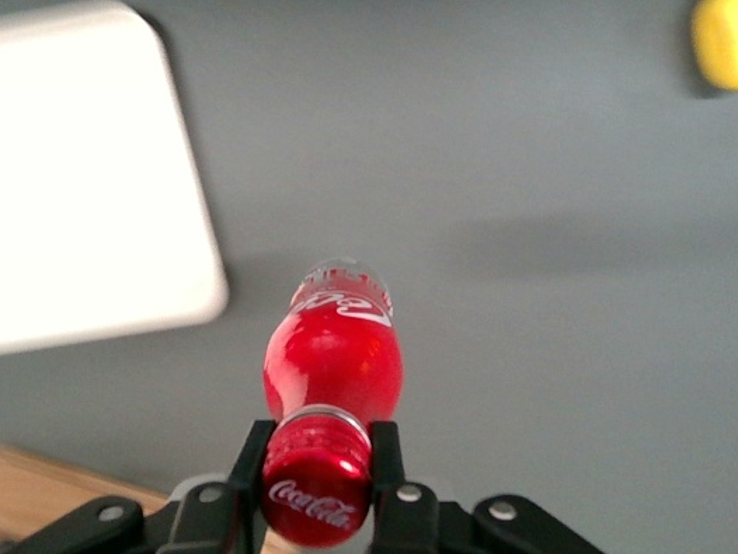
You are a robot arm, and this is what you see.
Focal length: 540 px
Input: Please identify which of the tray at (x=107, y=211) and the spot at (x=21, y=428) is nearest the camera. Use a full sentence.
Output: Out of the tray at (x=107, y=211) and the spot at (x=21, y=428), closest to the camera is the tray at (x=107, y=211).
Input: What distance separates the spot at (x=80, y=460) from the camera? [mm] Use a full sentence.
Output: The spot at (x=80, y=460) appears at a camera distance of 544 mm.
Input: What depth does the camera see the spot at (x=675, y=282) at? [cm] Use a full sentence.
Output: In camera coordinates, the spot at (x=675, y=282) has a depth of 49.4 cm.
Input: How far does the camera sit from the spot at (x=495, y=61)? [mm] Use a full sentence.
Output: The spot at (x=495, y=61) lies at roughly 423 mm from the camera.
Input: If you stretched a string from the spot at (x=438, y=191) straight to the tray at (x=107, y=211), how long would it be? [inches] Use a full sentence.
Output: The distance of the spot at (x=438, y=191) from the tray at (x=107, y=211) is about 11.1 in.
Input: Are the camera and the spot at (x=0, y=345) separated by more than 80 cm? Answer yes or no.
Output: No
